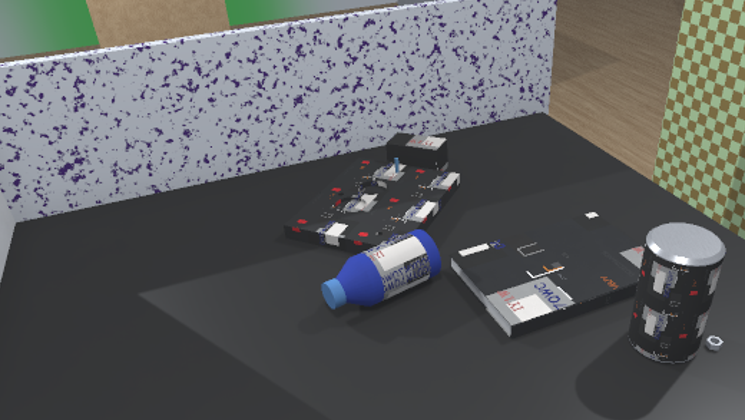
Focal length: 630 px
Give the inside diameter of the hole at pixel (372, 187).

4.1 cm

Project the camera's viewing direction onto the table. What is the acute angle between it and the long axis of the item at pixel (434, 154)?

61°

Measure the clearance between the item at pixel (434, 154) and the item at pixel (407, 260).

21.0 cm

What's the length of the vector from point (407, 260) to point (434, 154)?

27.5 cm

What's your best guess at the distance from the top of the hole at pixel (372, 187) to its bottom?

0.8 cm

